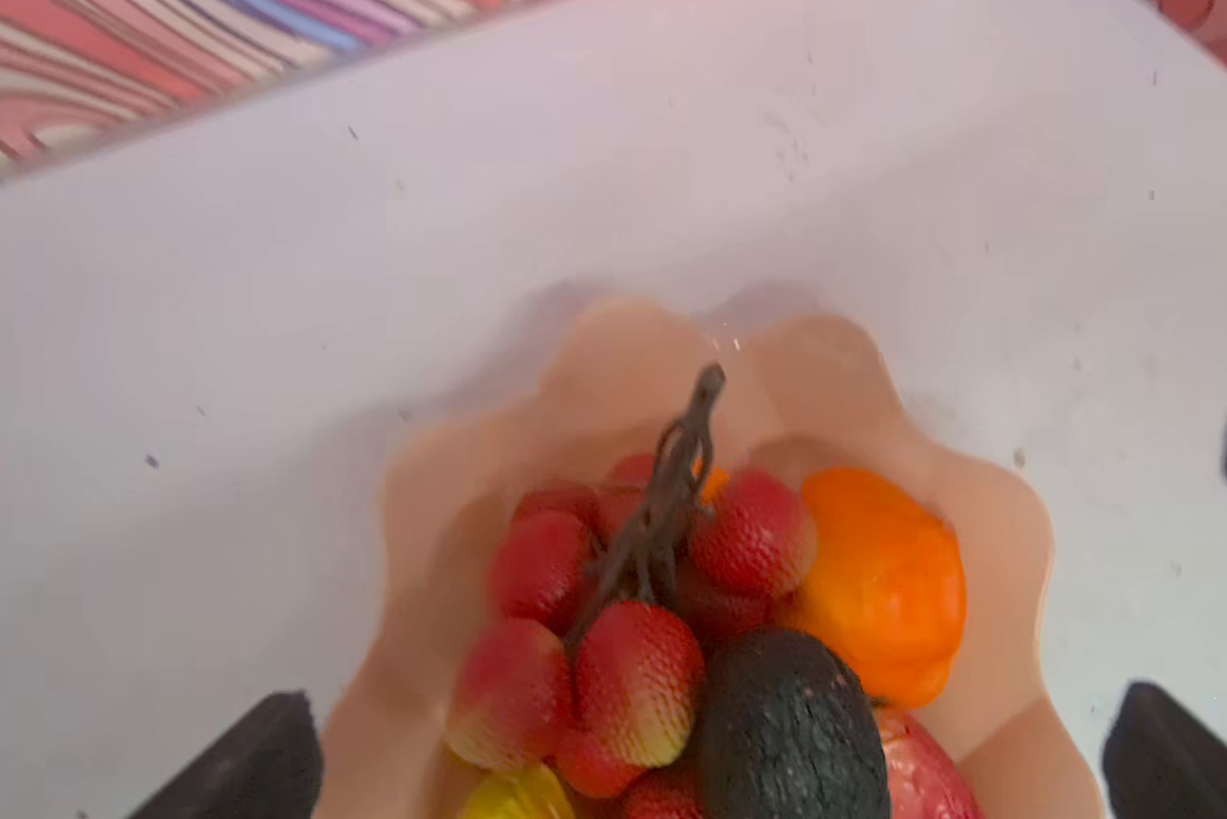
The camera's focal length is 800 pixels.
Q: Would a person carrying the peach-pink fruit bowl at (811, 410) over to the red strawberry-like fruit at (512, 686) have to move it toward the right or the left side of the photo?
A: left
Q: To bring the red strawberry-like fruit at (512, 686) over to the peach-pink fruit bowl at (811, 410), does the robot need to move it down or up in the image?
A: up
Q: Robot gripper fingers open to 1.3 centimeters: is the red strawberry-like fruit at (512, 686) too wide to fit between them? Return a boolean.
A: True
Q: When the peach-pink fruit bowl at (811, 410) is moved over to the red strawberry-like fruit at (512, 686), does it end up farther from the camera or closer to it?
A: closer
